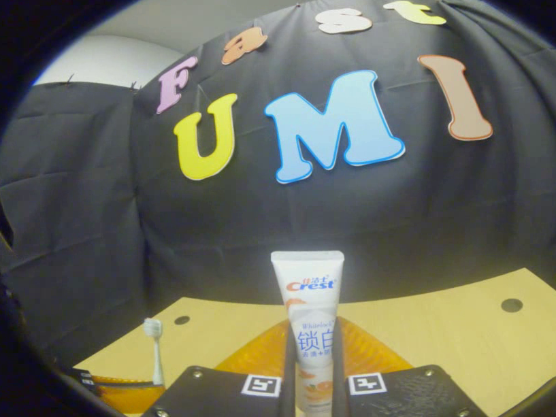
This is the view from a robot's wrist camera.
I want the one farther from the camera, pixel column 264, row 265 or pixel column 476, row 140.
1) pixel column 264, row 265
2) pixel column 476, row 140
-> 1)
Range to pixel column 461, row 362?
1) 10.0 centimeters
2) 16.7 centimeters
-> 2)
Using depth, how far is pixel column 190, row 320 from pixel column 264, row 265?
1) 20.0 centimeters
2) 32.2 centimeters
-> 2)
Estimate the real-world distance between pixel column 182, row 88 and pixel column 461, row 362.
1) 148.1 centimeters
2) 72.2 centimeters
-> 1)
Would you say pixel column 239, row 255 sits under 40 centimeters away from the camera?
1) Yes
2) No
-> 2)
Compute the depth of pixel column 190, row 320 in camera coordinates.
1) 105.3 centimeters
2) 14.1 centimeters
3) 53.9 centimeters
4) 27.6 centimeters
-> 3)
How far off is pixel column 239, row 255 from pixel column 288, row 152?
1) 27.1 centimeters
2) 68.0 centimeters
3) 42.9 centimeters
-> 3)
